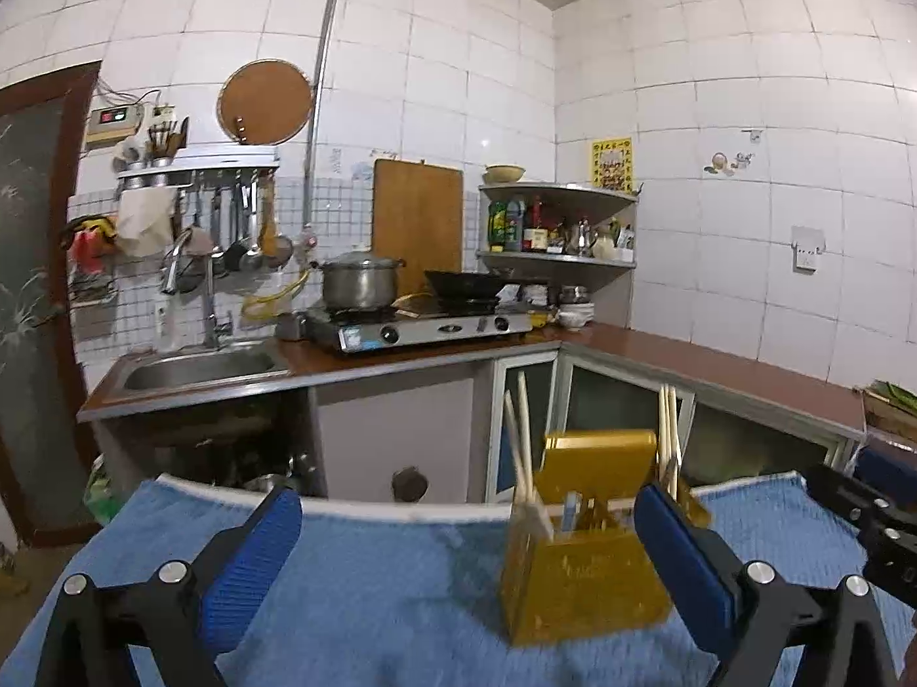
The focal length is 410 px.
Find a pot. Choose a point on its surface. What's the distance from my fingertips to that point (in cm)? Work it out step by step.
Where the fingertips would meet: pixel (464, 481), depth ~ 13.1 cm
Pot: pixel (358, 280), depth ~ 115.1 cm
Forward = object depth - fingertip depth = 115.1 - 13.1 = 102.0 cm
Right of the fingertips ~ -31.6 cm
Down from the fingertips ~ -31.5 cm
Total distance = sqrt(forward**2 + right**2 + down**2) = sqrt(102.0**2 + (-31.6)**2 + (-31.5)**2) = 111.3 cm
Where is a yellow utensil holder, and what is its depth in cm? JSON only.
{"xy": [588, 582], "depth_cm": 26.2}
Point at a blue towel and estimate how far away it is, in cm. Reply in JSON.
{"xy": [376, 671], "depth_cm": 24.9}
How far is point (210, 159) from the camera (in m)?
0.997
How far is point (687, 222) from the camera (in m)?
1.482
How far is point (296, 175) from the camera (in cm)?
126.5
